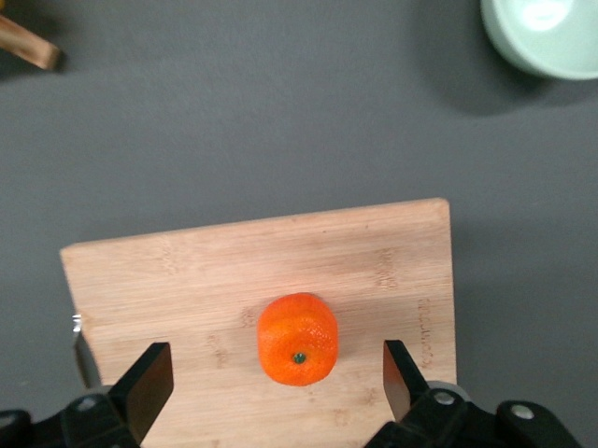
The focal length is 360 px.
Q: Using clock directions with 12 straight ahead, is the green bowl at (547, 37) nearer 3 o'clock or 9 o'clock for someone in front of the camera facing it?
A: 9 o'clock
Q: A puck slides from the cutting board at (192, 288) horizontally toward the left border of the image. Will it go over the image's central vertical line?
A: no
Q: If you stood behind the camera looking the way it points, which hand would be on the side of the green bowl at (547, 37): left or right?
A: right
